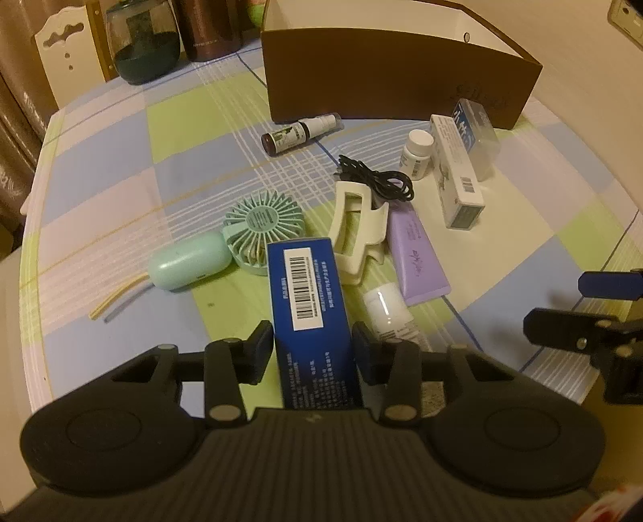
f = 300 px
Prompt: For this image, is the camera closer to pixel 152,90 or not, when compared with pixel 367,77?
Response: No.

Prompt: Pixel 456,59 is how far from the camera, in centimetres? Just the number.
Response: 24.5

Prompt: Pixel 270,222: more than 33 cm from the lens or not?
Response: No.

